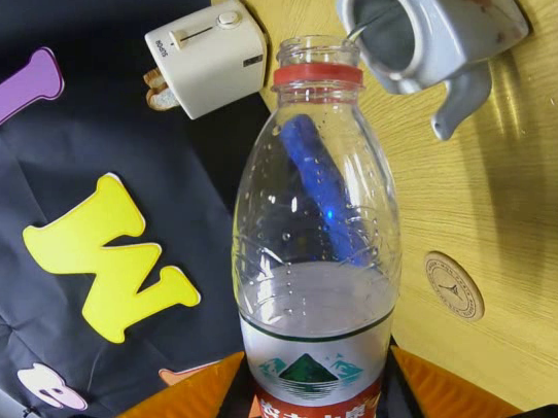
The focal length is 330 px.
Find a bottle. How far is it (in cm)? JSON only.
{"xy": [315, 246], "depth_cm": 8.9}
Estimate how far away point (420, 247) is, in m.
0.418
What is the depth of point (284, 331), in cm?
9.0
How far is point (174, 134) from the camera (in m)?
0.552
